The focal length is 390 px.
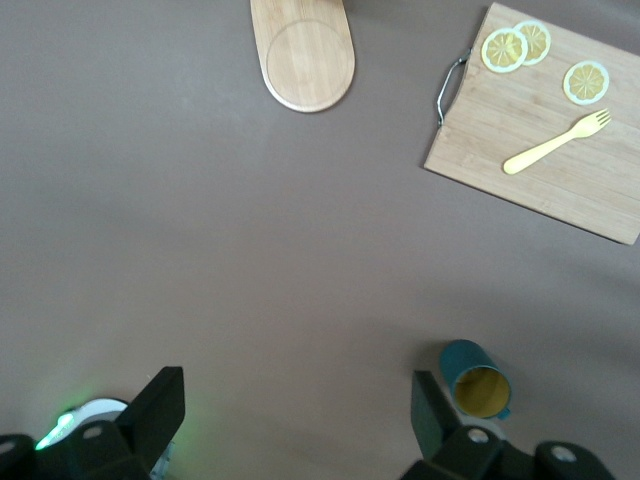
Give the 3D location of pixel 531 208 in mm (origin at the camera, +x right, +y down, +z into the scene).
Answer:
(309, -53, 572)

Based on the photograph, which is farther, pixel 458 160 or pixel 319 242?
pixel 319 242

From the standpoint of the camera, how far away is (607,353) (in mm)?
611

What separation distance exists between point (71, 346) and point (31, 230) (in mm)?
208

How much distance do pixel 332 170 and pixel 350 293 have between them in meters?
0.196

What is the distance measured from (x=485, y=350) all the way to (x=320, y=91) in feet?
1.574

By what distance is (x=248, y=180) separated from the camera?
60.3 cm

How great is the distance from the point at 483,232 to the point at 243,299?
0.394 meters

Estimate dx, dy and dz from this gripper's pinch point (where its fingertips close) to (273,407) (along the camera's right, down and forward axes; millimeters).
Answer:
(-75, 217, 497)

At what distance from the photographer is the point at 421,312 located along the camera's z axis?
24.40 inches

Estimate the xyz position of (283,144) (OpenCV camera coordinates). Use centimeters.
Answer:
(-6.0, -15.2, 59.1)

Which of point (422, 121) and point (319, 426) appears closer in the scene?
point (422, 121)

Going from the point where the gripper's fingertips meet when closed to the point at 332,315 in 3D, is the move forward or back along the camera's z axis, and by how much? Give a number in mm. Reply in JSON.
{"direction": "forward", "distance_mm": 465}

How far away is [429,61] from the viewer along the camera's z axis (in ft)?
1.832

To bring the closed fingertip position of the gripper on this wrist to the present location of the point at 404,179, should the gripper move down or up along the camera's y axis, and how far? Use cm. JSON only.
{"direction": "up", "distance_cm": 16.0}

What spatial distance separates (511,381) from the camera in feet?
2.066

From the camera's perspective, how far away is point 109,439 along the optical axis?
10.3cm

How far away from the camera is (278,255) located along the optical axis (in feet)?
2.031

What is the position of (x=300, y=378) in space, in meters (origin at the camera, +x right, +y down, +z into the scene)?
(-0.038, 0.225, 0.650)

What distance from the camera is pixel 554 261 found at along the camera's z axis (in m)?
0.593

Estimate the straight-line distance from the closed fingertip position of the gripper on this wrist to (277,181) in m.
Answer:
0.468

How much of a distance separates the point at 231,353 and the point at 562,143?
1.976ft

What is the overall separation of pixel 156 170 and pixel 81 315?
28.6 centimetres

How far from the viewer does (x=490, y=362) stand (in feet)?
1.791
